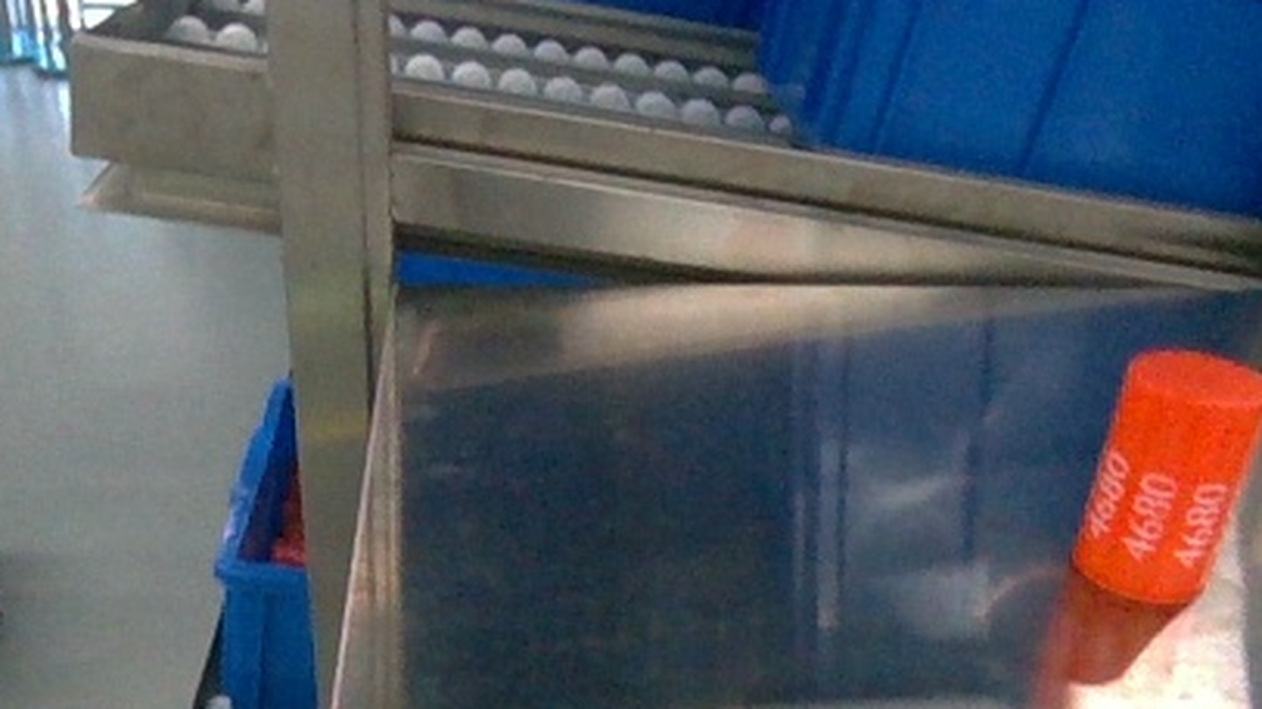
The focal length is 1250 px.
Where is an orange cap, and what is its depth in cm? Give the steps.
Position in the image: (1188, 421)
Edges: (1131, 594), (1210, 355)
Size in pixels = sqrt((1210 - 1131)**2 + (594 - 355)**2) = 252 px
Real size ~ 9.1 cm
Depth = focal length * real size / size in pixels = 1250 * 9.1 / 252 = 45.1 cm
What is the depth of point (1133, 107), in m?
0.791
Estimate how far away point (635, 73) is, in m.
1.090
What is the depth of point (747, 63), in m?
1.145
